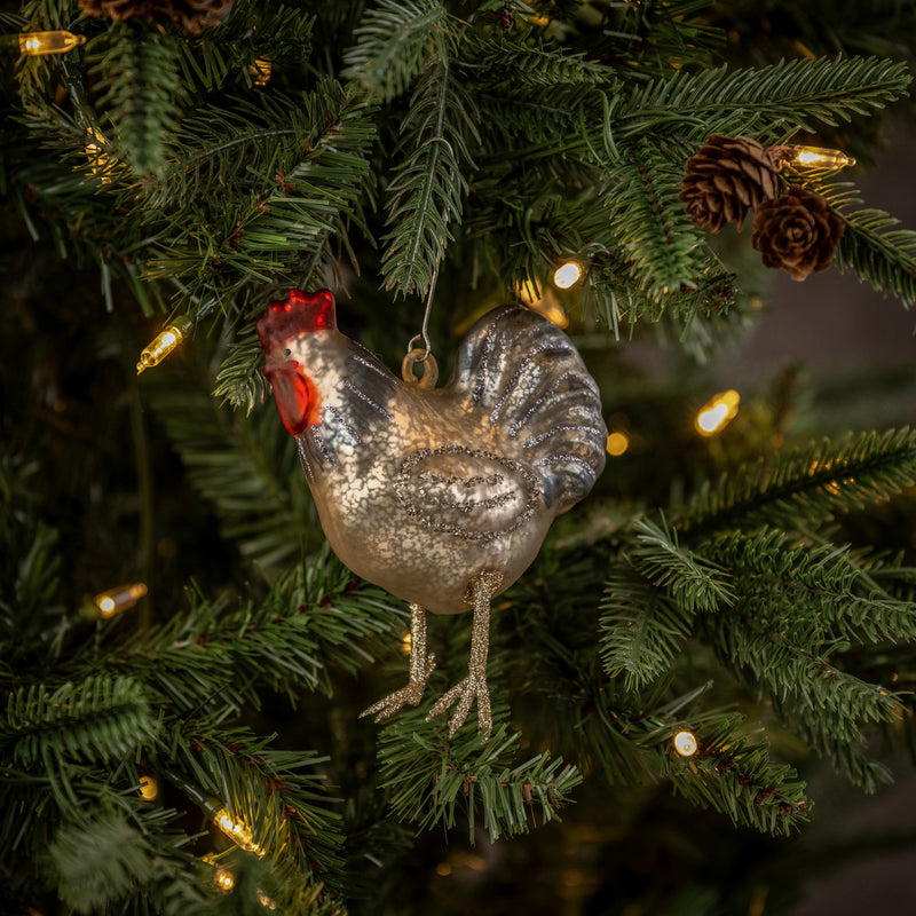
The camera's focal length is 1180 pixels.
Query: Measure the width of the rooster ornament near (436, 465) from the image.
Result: about 8.7 cm
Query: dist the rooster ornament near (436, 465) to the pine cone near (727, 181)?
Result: about 11.2 cm
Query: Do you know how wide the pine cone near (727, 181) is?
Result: about 2.5 cm
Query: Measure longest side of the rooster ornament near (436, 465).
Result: about 13.5 cm
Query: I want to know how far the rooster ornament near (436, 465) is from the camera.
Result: about 33.9 cm
